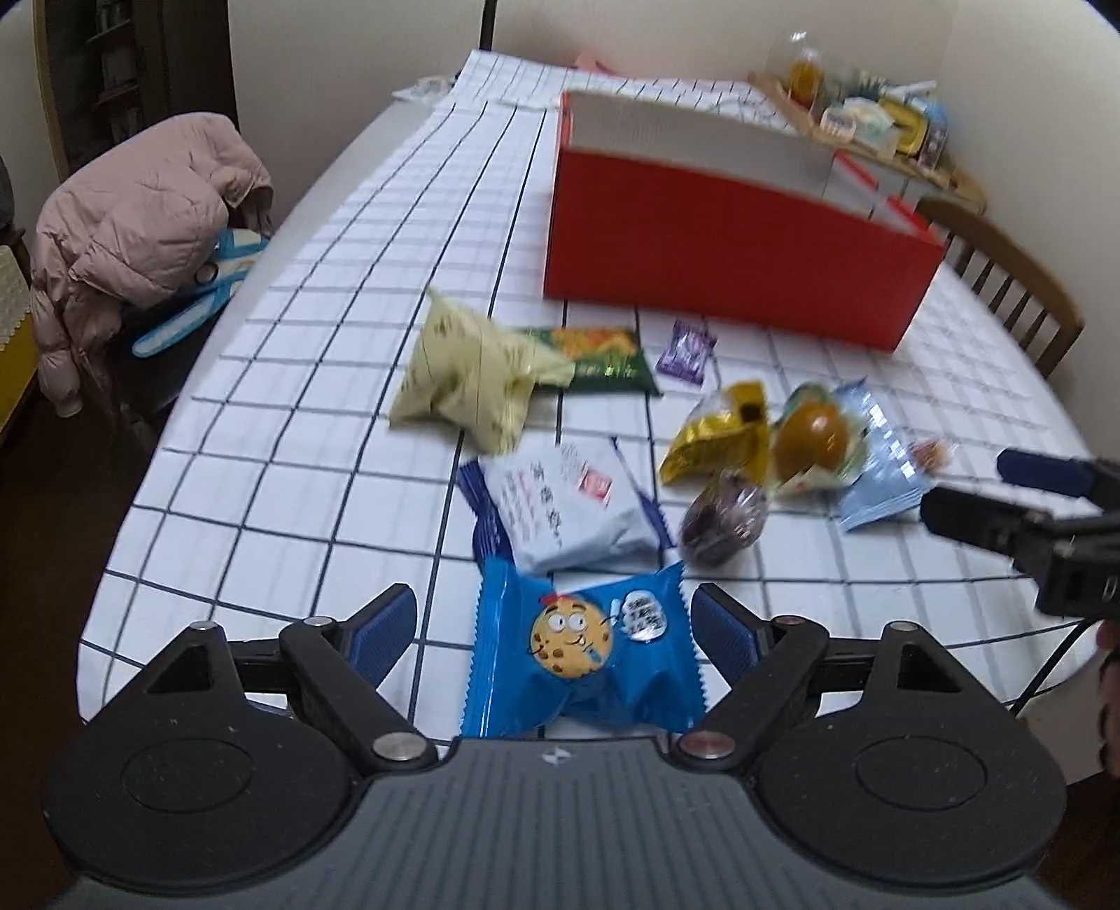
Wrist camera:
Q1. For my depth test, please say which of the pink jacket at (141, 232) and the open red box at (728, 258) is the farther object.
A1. pink jacket

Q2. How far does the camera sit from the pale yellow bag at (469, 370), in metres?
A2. 0.233

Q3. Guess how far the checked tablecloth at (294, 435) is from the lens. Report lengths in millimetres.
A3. 244

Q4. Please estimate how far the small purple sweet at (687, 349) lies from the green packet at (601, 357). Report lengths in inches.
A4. 2.2

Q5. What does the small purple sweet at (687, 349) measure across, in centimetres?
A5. 2.8

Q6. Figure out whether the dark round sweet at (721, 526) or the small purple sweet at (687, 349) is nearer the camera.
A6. dark round sweet

